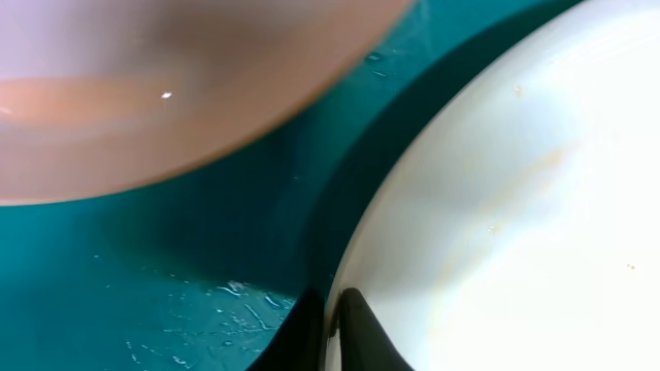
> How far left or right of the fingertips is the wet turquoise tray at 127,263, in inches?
2.2 inches to the left
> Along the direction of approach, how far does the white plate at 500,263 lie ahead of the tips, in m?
0.013 meters
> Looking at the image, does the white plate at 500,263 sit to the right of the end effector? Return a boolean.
True
